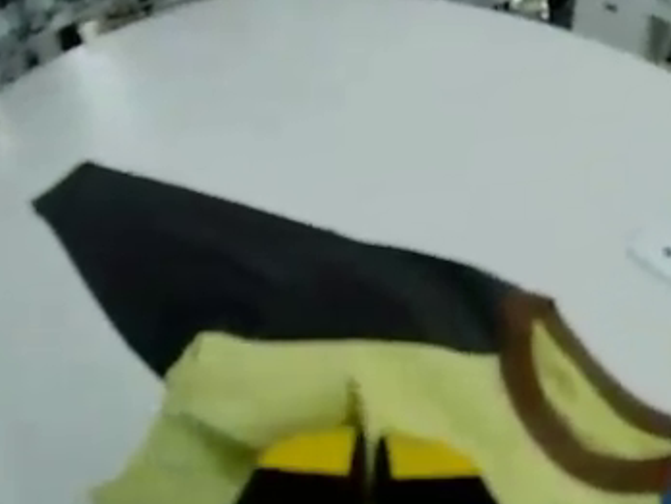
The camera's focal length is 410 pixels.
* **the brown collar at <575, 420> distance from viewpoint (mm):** 164
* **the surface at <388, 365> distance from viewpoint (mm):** 202
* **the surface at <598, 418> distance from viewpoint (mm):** 161
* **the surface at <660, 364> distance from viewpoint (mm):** 178
